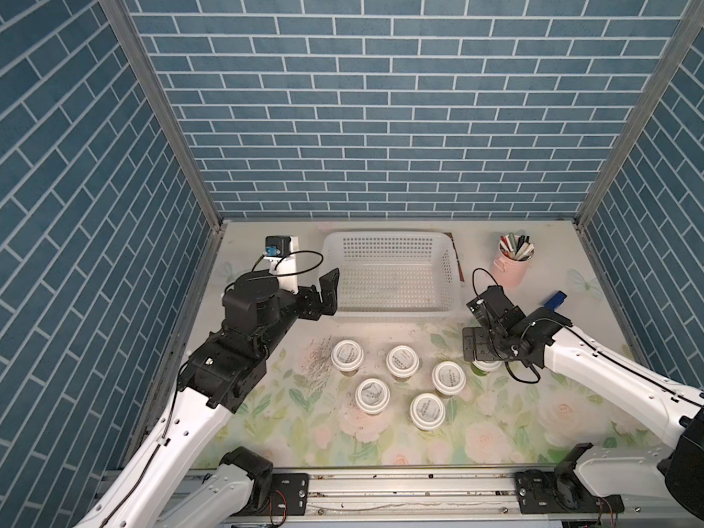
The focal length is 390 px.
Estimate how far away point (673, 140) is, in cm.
89.0
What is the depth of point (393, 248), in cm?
108.1
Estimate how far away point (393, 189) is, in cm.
117.8
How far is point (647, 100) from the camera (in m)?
0.938
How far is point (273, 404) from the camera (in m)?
0.866
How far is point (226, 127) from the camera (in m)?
1.015
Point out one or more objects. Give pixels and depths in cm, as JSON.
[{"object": "yogurt cup", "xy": [372, 396], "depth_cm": 81.6}, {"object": "red chopsticks packet", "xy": [457, 252], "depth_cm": 113.7}, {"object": "yogurt cup", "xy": [448, 378], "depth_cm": 84.2}, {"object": "yogurt cup", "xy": [402, 362], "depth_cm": 86.3}, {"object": "yogurt cup bottom", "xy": [427, 411], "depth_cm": 79.3}, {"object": "pens in holder", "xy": [518, 248], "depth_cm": 103.4}]
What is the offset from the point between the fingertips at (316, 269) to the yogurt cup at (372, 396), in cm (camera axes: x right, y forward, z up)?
10.0, 11.0, -27.3
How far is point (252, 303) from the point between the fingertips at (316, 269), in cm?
23.2
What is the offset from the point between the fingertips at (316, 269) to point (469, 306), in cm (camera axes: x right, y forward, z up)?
27.5, -2.2, -6.5
